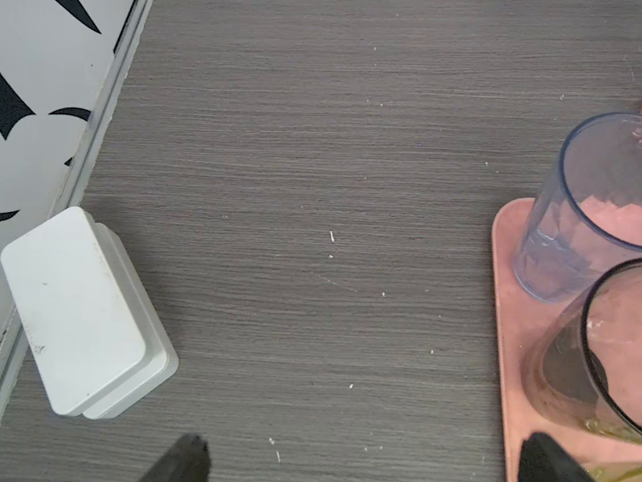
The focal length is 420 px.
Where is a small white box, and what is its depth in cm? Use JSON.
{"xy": [104, 355], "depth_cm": 28.9}
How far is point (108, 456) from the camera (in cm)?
31.4
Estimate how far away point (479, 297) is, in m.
0.35
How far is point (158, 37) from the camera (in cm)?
48.6
